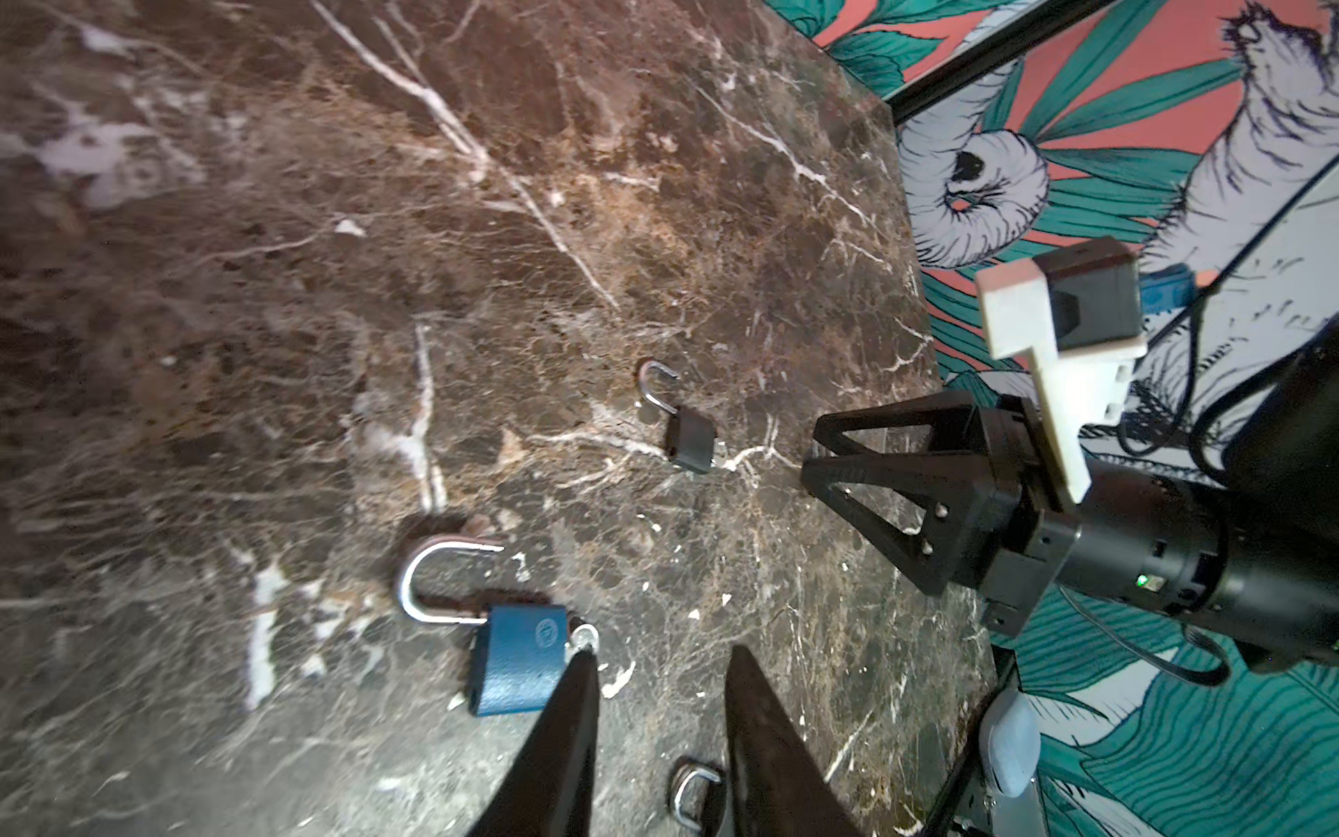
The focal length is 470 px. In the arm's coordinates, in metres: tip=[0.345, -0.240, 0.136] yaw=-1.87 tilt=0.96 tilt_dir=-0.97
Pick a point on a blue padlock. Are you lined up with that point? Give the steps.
Blue padlock: at (518, 667)
Going straight down, the gripper lands at: (446, 605)
Gap right in the picture ≈ 0.027 m
Gap up in the picture ≈ -0.023 m
Picture right, in the arm's axes = (cos(yaw), sin(yaw)) = (cos(-1.87), sin(-1.87)) = (-0.295, -0.956)
Picture up, in the arm's axes = (-sin(yaw), cos(yaw)) = (0.956, -0.295)
Move = gap right × picture right + gap up × picture up = 0.027 × (-0.295, -0.956) + (-0.023) × (0.956, -0.295) = (-0.030, -0.019) m
Goal = tip + move = (0.345, -0.240) + (-0.030, -0.019) = (0.315, -0.259) m
Length of the move = √((-0.030)² + (-0.019)²) = 0.036 m
Lined up (within 0.02 m)? 0.036 ≥ 0.02, so no
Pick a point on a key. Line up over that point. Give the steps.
Key: at (583, 637)
Going straight down, the gripper lands at: (446, 605)
Gap right in the picture ≈ 0.062 m
Gap up in the picture ≈ -0.018 m
Picture right, in the arm's axes = (cos(yaw), sin(yaw)) = (cos(-1.87), sin(-1.87)) = (-0.295, -0.956)
Picture up, in the arm's axes = (-sin(yaw), cos(yaw)) = (0.956, -0.295)
Move = gap right × picture right + gap up × picture up = 0.062 × (-0.295, -0.956) + (-0.018) × (0.956, -0.295) = (-0.035, -0.054) m
Goal = tip + move = (0.345, -0.240) + (-0.035, -0.054) = (0.310, -0.294) m
Length of the move = √((-0.035)² + (-0.054)²) = 0.064 m
Already lined up (within 0.02 m)? 0.064 ≥ 0.02, so no
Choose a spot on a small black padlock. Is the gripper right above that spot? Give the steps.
Small black padlock: at (692, 438)
Going straight down, the gripper lands at: (446, 605)
Gap right in the picture ≈ 0.128 m
Gap up in the picture ≈ 0.072 m
Picture right, in the arm's axes = (cos(yaw), sin(yaw)) = (cos(-1.87), sin(-1.87)) = (-0.295, -0.956)
Picture up, in the arm's axes = (-sin(yaw), cos(yaw)) = (0.956, -0.295)
Move = gap right × picture right + gap up × picture up = 0.128 × (-0.295, -0.956) + 0.072 × (0.956, -0.295) = (0.031, -0.144) m
Goal = tip + move = (0.345, -0.240) + (0.031, -0.144) = (0.376, -0.384) m
Length of the move = √(0.031² + (-0.144)²) = 0.147 m
Lined up (within 0.02 m)? 0.147 ≥ 0.02, so no
